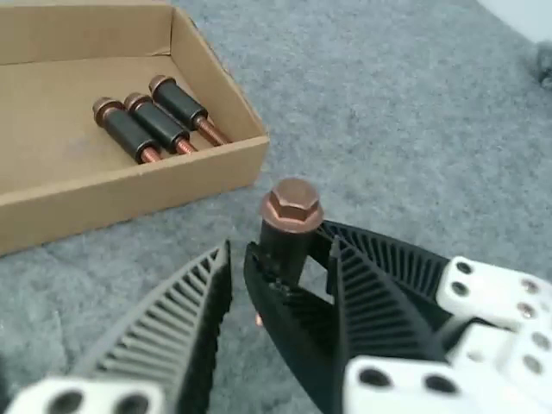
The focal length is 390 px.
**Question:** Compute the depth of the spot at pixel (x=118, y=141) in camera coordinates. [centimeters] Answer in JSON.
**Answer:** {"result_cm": 24.5}

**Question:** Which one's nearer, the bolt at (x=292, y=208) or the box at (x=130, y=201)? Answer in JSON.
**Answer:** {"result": "bolt"}

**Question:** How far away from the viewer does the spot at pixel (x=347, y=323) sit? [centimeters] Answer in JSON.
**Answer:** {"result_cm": 9.5}

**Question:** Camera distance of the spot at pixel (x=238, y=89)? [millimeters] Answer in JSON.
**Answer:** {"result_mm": 259}

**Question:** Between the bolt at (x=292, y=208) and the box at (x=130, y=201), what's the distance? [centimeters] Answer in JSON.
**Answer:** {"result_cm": 11.3}

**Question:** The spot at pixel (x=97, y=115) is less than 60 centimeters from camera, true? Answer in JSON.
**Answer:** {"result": true}

